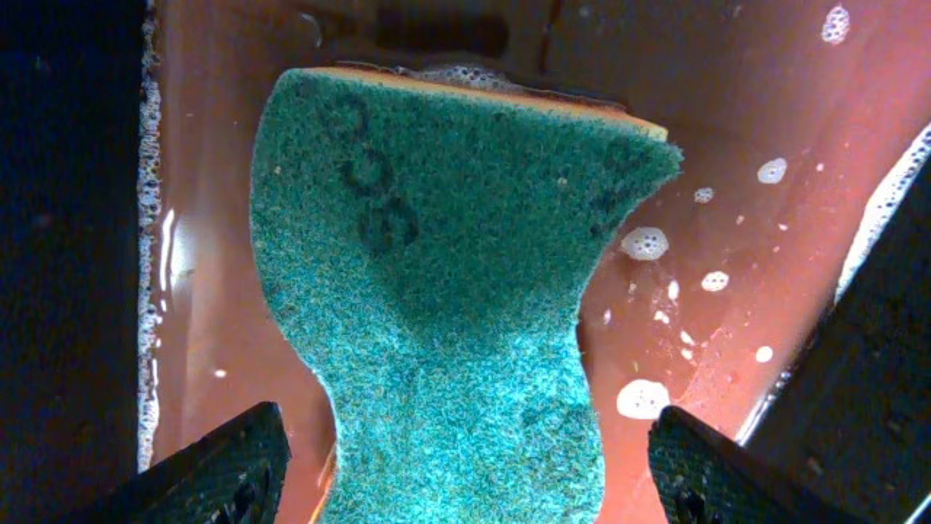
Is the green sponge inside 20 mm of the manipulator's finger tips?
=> no
